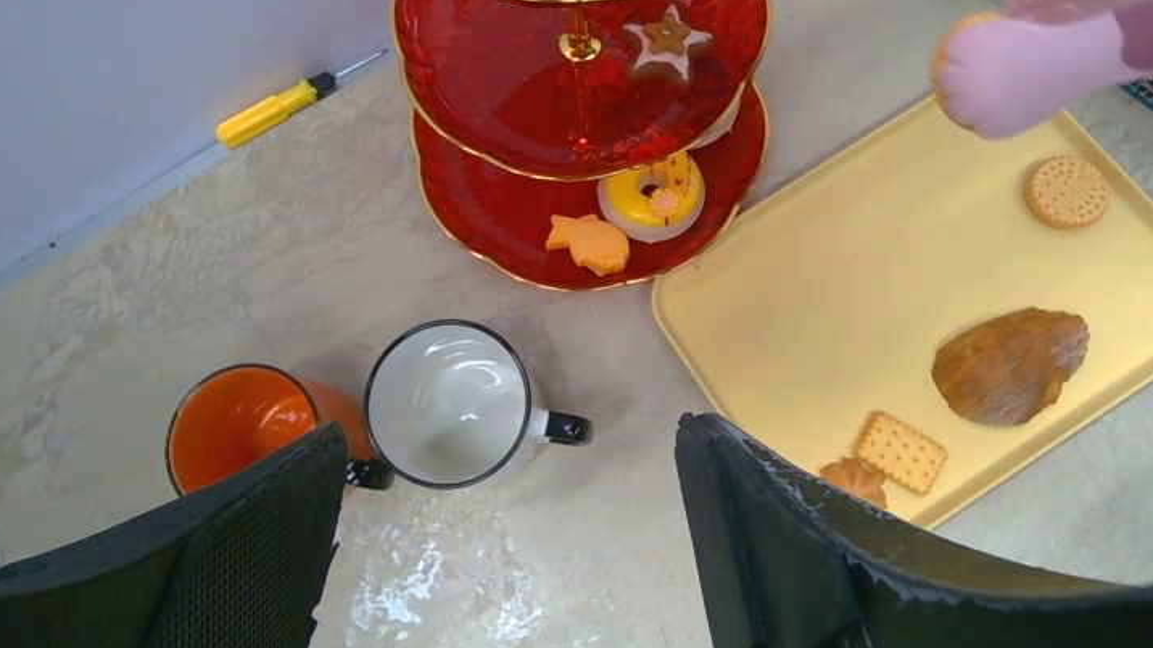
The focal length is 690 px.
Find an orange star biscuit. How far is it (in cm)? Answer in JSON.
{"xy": [591, 240], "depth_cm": 45.1}
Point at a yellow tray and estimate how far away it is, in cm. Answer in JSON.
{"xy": [833, 289], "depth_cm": 44.9}
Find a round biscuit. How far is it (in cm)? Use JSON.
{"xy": [1065, 192], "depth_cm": 44.3}
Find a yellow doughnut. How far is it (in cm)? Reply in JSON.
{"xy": [651, 197], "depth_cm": 44.6}
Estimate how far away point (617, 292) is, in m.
0.465
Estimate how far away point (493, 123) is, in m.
0.360
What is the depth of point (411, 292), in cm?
47.8
